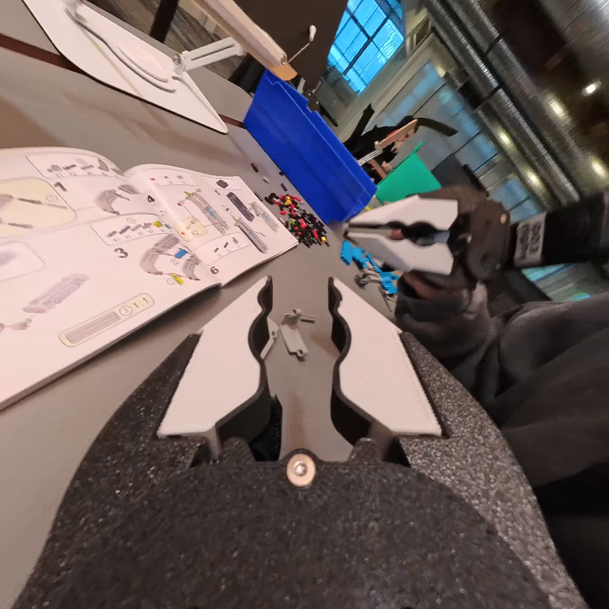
How far into the scene is pixel [531, 304], counting from the camera (meters)? Format: JSON
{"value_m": 0.397}
How far into the scene is pixel [509, 294], counting from the camera (meters)? Format: JSON
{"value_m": 1.265}
How far into the scene is pixel [594, 489], counting from the camera (meters)? Format: JSON
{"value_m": 0.180}
How far into the scene is pixel [168, 214], counting from the camera (meters)? Format: JSON
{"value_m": 0.226}
How far into the scene is pixel [473, 313], counting from the camera (meters)? Format: JSON
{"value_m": 0.335}
How far into the scene is pixel [464, 410], counting from the camera (meters)? Format: JSON
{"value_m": 0.068}
